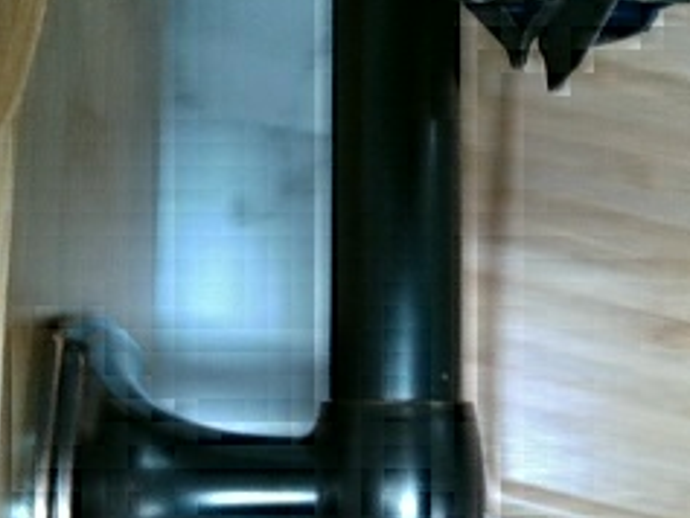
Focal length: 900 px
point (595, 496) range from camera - 20.5 cm.
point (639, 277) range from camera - 21.1 cm.
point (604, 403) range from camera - 20.8 cm.
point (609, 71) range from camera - 21.4 cm.
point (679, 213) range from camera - 21.3 cm.
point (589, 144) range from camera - 21.3 cm.
